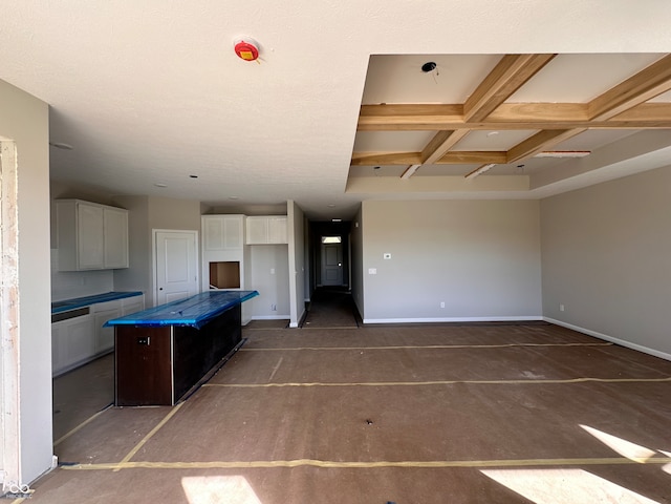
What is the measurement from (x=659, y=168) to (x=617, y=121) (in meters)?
1.96

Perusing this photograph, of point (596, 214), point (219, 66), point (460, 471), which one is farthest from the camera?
point (596, 214)

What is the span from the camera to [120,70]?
5.12ft

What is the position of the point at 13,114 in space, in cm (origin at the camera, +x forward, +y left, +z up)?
(167, 196, 83)

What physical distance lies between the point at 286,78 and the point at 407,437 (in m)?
2.70

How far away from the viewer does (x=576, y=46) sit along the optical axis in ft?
4.66

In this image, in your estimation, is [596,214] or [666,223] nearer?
[666,223]

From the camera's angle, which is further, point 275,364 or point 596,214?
point 596,214

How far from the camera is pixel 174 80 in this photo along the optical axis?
165cm

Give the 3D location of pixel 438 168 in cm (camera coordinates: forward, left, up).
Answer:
(446, -167, 135)

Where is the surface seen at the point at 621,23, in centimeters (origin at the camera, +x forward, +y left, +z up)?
(128, -132, 106)

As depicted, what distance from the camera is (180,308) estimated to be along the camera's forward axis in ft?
10.8

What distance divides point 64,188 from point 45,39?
3780 millimetres

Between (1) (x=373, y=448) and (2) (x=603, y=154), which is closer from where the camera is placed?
(1) (x=373, y=448)

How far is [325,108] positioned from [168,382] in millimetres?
2904

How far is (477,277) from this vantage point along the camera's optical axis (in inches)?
228

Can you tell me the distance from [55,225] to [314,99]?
4294 mm

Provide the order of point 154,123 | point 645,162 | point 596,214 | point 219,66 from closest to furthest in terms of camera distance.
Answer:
point 219,66
point 154,123
point 645,162
point 596,214

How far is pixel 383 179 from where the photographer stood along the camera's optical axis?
4.97 m

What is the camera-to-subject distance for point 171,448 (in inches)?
82.9

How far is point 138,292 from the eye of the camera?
473 centimetres

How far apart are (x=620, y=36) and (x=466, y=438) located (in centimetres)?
267

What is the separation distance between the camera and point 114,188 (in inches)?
168
